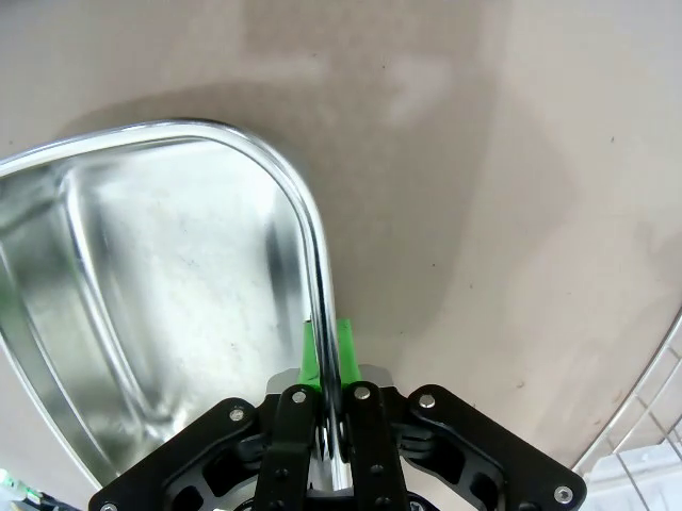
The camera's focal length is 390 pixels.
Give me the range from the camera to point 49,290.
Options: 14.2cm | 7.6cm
14.2cm
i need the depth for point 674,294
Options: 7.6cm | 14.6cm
14.6cm
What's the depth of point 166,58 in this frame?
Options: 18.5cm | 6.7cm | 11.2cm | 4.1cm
11.2cm
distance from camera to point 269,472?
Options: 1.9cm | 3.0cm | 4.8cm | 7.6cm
7.6cm
